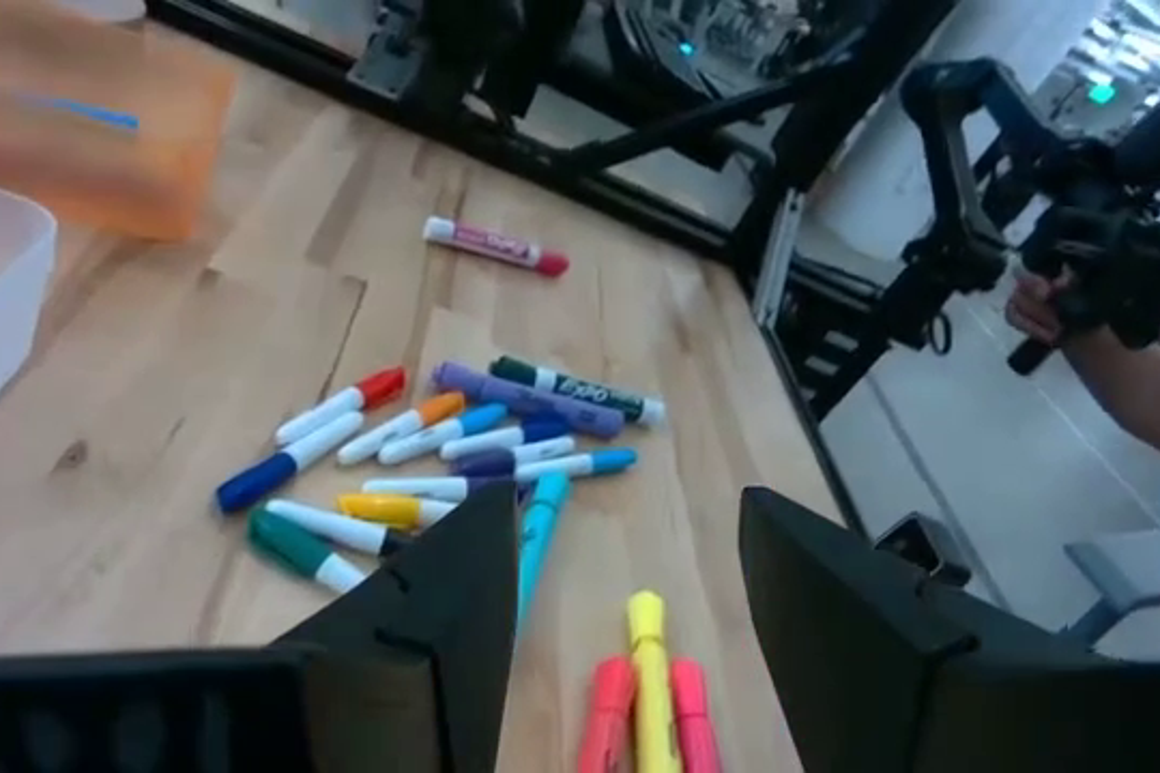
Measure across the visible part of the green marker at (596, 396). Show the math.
Actual size ~ 12.3 cm
Edge pixels: (490, 366), (664, 416)
Apparent size = sqrt((664 - 490)**2 + (416 - 366)**2) = 181 px
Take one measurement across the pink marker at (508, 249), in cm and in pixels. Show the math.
Actual size ~ 11.8 cm
Edge pixels: (427, 226), (567, 267)
Apparent size = sqrt((567 - 427)**2 + (267 - 226)**2) = 146 px
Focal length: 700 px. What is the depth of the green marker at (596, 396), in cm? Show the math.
Depth = focal length * actual size / apparent size = 700 * 12.3 / 181 = 47.6 cm
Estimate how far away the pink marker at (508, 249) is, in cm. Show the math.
Depth = focal length * actual size / apparent size = 700 * 11.8 / 146 = 56.6 cm
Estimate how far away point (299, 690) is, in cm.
3.6
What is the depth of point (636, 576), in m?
0.367
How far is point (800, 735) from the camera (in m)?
0.086
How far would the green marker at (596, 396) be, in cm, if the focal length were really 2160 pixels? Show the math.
Depth = focal length * actual size / apparent size = 2160 * 12.3 / 181 = 146.8 cm
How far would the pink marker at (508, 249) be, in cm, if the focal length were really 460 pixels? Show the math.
Depth = focal length * actual size / apparent size = 460 * 11.8 / 146 = 37.2 cm
